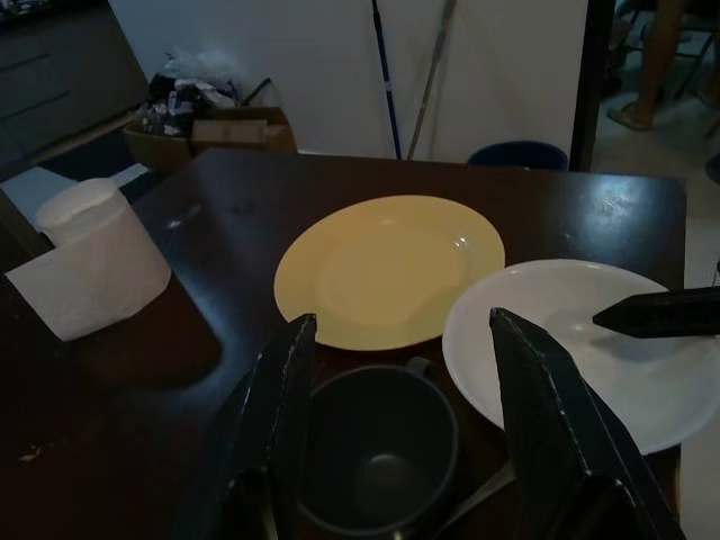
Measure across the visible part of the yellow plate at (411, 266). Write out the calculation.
Real span ~ 21.2 cm
Endpoints: (276, 301), (502, 244)
Span in pixels = sqrt((502 - 276)**2 + (301 - 244)**2) = 233 px
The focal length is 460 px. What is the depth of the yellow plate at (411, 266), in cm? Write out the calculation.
Distance = focal length * real span / span in pixels = 460 * 21.2 / 233 = 41.9 cm
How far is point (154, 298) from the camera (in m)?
0.476
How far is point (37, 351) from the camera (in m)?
0.447
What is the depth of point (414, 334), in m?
0.361
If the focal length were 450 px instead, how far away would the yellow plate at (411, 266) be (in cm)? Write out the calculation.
Distance = focal length * real span / span in pixels = 450 * 21.2 / 233 = 40.9 cm
